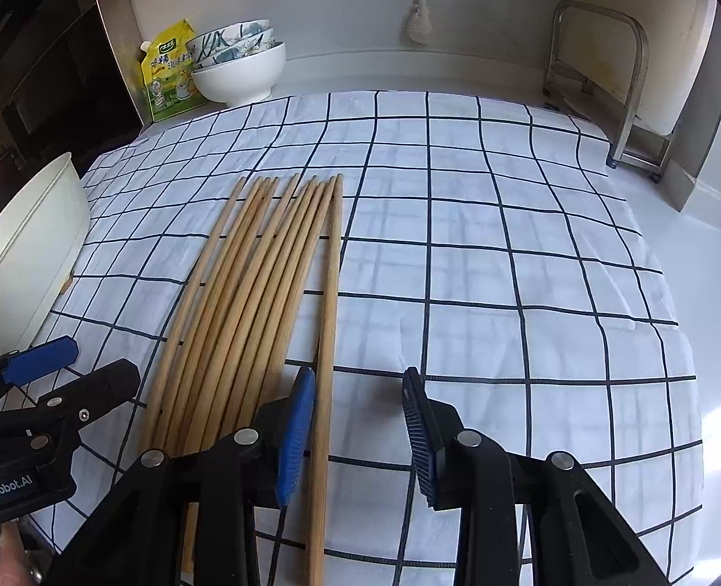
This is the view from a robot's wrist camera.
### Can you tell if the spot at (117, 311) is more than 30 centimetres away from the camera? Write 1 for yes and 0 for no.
0

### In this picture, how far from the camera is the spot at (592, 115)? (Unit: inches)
Estimated at 9.9 inches.

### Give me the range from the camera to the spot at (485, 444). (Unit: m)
0.071 metres or so.

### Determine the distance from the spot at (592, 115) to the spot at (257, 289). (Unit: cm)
40.2 centimetres

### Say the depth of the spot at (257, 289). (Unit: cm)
I'd estimate 15.7 centimetres.

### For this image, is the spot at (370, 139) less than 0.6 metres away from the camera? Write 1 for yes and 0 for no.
1

